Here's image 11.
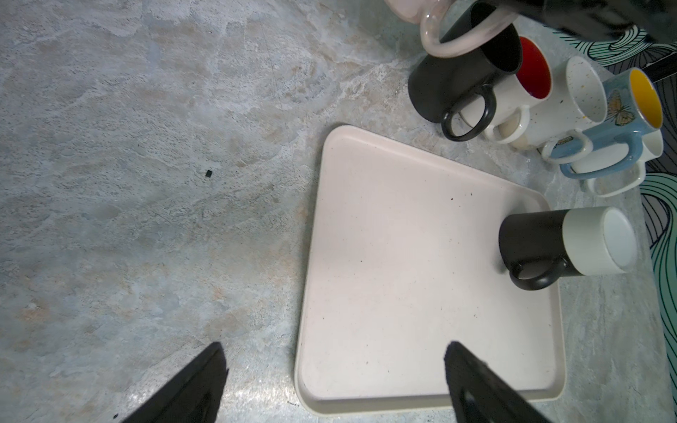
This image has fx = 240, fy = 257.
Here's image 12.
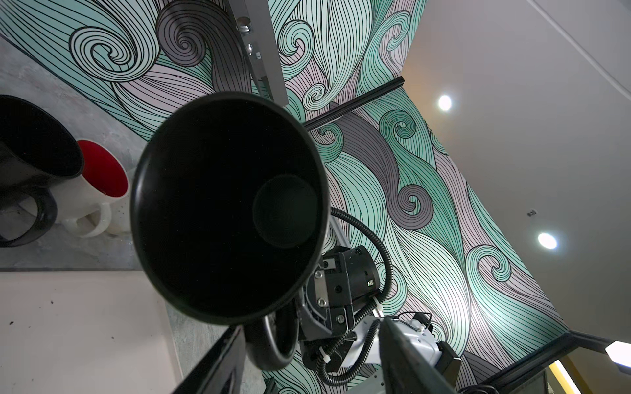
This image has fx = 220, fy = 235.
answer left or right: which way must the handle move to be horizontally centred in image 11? Left.
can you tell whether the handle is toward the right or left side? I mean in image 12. Left.
